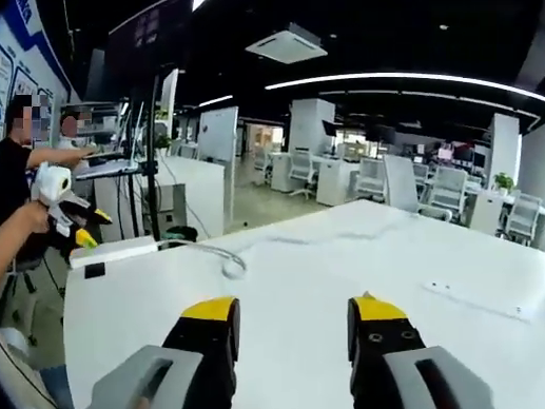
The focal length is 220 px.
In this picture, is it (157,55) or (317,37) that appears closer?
(157,55)

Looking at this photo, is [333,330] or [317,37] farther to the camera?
[317,37]

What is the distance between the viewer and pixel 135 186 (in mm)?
1470

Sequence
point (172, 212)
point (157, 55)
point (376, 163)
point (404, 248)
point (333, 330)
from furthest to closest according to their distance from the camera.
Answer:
1. point (376, 163)
2. point (172, 212)
3. point (157, 55)
4. point (404, 248)
5. point (333, 330)

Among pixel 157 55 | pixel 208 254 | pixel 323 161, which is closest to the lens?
pixel 208 254

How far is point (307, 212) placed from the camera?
3.30m

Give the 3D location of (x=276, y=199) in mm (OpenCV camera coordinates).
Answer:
(73, -83, 3925)

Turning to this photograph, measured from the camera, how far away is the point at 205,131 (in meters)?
2.75

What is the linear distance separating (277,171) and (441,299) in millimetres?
4197

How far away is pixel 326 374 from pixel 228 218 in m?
2.31

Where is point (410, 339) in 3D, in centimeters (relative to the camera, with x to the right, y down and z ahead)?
(4.5, 4.6, 5.3)

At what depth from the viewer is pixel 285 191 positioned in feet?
14.39

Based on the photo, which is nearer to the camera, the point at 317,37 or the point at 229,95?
the point at 317,37

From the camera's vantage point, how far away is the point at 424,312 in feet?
0.92

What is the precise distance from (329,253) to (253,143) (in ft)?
15.88

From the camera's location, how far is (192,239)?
160.6cm

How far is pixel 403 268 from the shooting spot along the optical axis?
0.43 meters

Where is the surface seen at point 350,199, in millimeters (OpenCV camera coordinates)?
(1420, -84, 3890)

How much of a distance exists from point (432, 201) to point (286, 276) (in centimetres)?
272.2

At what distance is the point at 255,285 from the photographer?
0.38 m

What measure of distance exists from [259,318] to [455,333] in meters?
0.32

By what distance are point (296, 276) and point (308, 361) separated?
0.20m

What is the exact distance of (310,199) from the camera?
4087 millimetres
